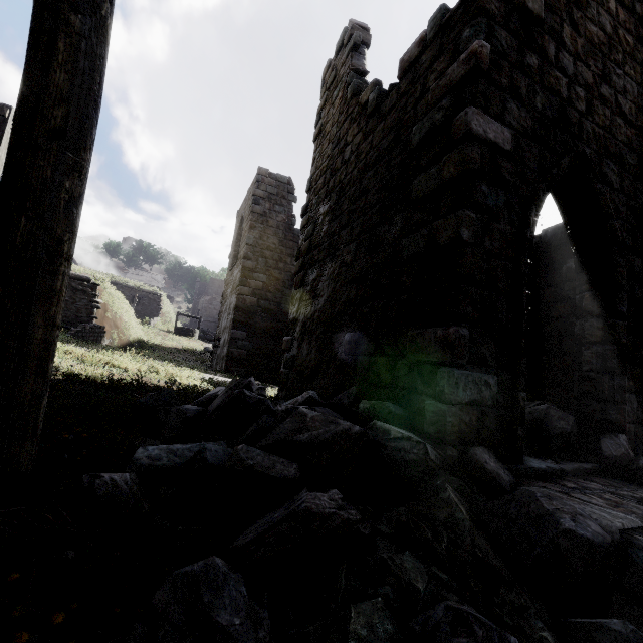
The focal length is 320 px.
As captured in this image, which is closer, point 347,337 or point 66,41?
point 66,41

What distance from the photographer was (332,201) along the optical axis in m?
7.30

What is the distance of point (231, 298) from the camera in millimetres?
16500

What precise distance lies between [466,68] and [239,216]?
58.9 feet

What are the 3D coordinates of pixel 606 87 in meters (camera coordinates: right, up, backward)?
(4.30, 3.53, -4.86)

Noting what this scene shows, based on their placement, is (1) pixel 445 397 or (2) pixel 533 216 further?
(2) pixel 533 216

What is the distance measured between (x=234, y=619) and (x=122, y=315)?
1940 centimetres

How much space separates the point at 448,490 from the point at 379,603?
49.8 inches

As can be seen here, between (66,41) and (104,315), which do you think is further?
(104,315)

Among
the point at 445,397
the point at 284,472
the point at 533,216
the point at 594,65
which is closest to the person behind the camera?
the point at 284,472

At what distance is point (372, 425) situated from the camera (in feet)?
9.27

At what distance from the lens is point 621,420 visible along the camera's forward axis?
14.0ft

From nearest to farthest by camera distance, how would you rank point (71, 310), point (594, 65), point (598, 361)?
point (598, 361), point (594, 65), point (71, 310)

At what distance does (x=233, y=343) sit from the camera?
49.1 ft

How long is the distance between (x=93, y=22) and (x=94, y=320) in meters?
15.4

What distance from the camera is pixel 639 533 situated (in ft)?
7.27

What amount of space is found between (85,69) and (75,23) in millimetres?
265

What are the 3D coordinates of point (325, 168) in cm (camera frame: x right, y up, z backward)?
(9, 391, -820)

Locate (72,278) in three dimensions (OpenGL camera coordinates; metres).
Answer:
(-11.43, 1.96, -14.77)

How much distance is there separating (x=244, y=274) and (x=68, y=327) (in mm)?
7533

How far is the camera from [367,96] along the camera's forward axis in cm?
635

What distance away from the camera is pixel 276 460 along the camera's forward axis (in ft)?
6.89

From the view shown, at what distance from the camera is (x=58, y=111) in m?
2.09
